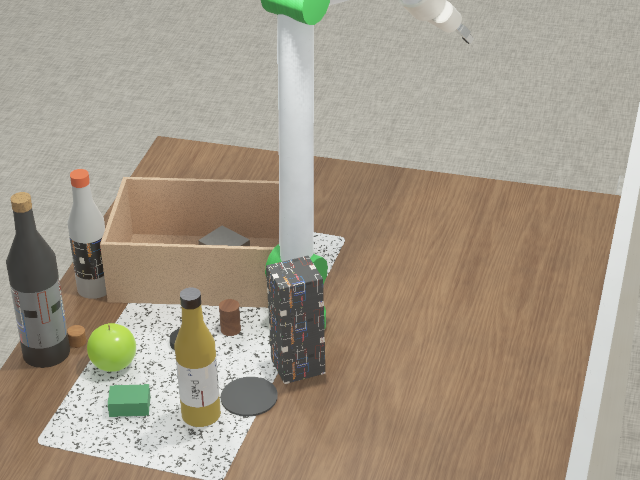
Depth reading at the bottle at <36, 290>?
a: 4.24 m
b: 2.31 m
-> b
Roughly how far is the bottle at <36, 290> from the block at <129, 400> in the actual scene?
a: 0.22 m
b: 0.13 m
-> a
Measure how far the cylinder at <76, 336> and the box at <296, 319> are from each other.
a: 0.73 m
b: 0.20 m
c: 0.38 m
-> c
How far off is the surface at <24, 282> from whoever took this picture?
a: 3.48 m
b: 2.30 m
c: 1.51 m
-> b
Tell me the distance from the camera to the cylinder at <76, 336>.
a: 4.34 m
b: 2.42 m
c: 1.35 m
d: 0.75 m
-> b
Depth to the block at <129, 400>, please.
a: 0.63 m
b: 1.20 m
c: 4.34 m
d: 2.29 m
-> d
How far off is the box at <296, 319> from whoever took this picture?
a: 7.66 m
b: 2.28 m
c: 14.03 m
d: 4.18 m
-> b
